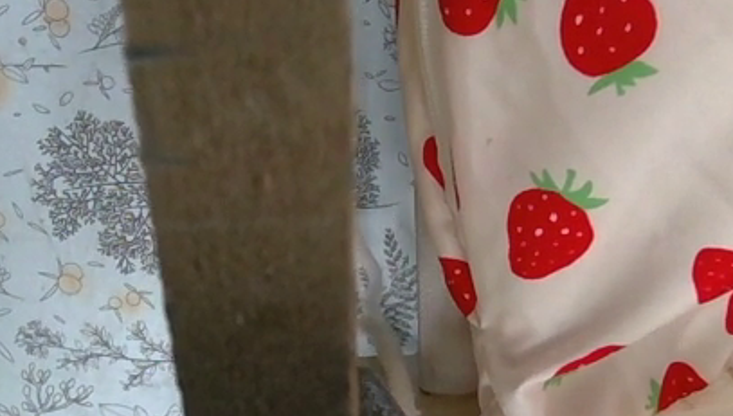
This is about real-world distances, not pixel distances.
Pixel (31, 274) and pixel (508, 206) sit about 0.274 m from each other.
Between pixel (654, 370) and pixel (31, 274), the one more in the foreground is pixel (654, 370).
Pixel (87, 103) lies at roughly 0.339 m from the camera.
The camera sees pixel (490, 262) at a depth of 0.149 m.
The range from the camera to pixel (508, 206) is 0.146 m.
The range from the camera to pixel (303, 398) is 0.062 m.
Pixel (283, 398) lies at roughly 0.062 m from the camera.
